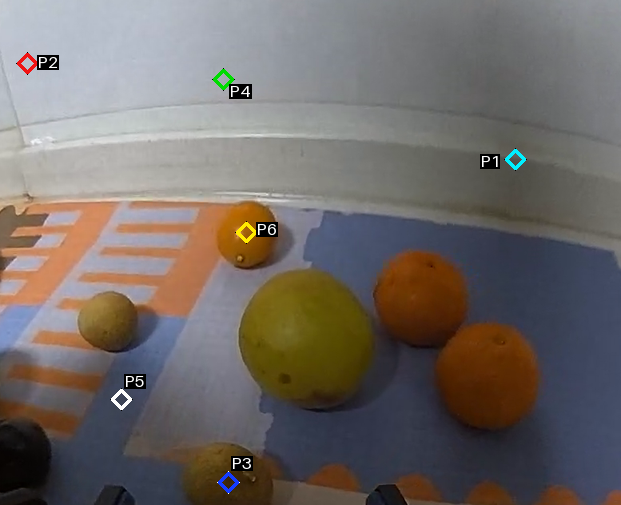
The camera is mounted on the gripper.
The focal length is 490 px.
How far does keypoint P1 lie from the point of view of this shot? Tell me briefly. The distance between the lens and keypoint P1 is 29.4cm.
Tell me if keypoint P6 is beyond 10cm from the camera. yes
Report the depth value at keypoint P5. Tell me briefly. Along the camera's viewing axis, keypoint P5 is 18.3cm out.
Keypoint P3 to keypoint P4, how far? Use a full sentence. In the real scene, keypoint P3 and keypoint P4 are separated by 25.8cm, point to point.
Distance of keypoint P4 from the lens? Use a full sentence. The estimated depth of keypoint P4 from the camera is 31.0cm.
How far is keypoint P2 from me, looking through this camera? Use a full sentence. The estimated depth of keypoint P2 from the camera is 31.1cm.
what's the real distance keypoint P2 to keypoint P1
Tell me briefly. The distance from keypoint P2 to keypoint P1 is 34.5cm.
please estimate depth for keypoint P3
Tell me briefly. Keypoint P3 lies at roughly 13.0cm from the camera.
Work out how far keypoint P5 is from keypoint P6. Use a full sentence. The direct distance between keypoint P5 and keypoint P6 works out to 10.5cm.
